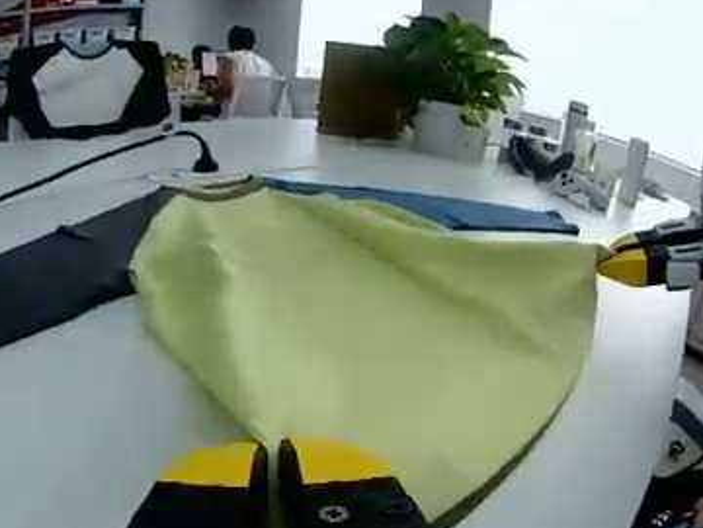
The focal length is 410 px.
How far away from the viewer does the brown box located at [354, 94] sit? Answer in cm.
around 101.6 cm
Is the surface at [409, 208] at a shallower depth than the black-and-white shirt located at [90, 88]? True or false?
true
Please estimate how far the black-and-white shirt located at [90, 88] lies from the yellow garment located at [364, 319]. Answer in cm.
around 108.6 cm
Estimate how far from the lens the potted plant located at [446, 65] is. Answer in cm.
around 86.7 cm
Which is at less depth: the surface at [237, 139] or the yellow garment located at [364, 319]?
the yellow garment located at [364, 319]
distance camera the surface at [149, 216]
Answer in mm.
around 356 mm
